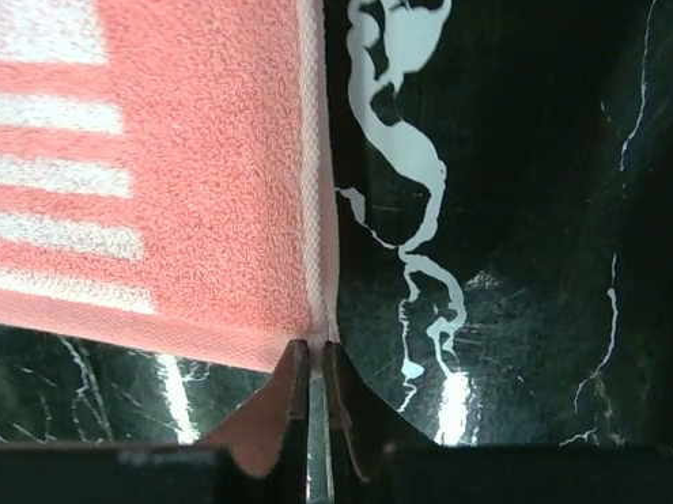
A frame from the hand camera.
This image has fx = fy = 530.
Query: what depth is the spot at x=53, y=366 at
In cm, please. Leave out the unit.
Result: 21.2
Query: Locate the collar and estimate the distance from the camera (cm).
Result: Not in view
